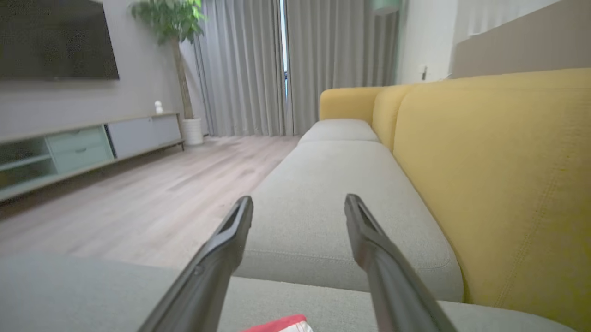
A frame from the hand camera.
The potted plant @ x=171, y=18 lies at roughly 254 cm from the camera.
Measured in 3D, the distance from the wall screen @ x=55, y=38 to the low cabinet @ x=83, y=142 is 86 cm.
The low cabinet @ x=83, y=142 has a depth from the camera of 174 cm.
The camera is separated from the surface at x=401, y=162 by 110 cm.
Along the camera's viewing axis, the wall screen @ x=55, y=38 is 167 cm out.
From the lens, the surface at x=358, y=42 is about 292 cm away.
